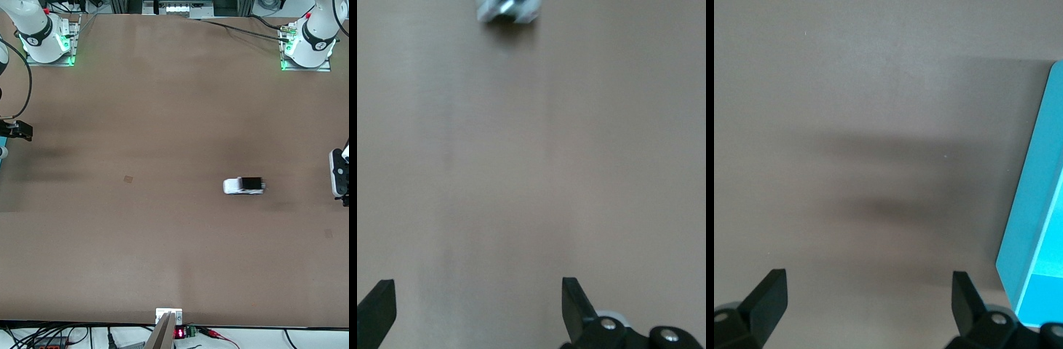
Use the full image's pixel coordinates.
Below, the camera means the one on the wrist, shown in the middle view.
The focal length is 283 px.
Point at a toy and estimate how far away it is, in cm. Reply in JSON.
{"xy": [508, 11], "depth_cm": 26.7}
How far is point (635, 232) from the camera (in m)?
0.300
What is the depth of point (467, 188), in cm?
27.8
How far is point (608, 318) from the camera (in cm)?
10.5
